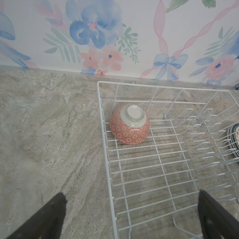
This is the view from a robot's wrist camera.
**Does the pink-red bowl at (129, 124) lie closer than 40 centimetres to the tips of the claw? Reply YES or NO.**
YES.

